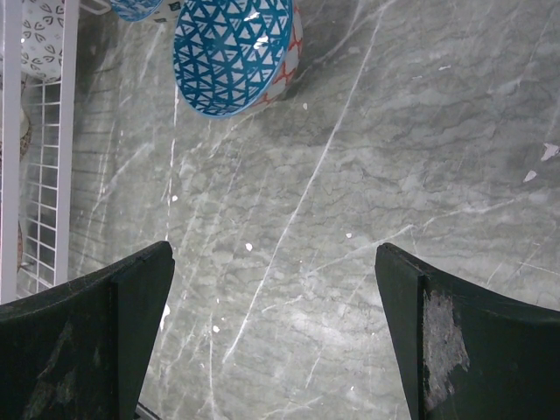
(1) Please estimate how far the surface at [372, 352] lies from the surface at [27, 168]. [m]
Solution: roughly 0.626 meters
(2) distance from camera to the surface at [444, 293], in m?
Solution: roughly 0.089 meters
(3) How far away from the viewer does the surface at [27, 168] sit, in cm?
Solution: roughly 57.8 centimeters
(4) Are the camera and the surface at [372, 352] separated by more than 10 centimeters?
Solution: yes
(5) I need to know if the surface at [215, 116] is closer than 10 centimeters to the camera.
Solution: no
